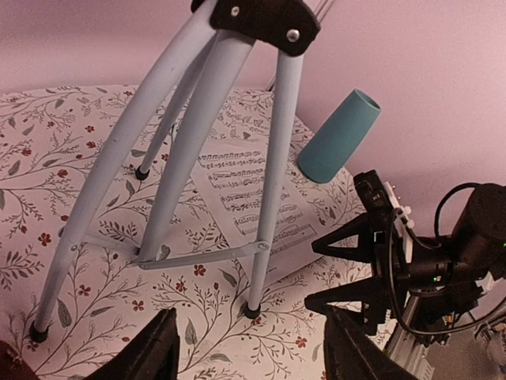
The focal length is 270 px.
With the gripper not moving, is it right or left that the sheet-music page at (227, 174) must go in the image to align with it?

right

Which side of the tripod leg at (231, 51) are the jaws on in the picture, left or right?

right

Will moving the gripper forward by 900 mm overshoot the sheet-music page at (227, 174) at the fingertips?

yes

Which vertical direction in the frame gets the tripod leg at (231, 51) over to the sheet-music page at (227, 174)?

down

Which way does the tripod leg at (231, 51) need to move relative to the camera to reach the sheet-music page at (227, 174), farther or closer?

farther

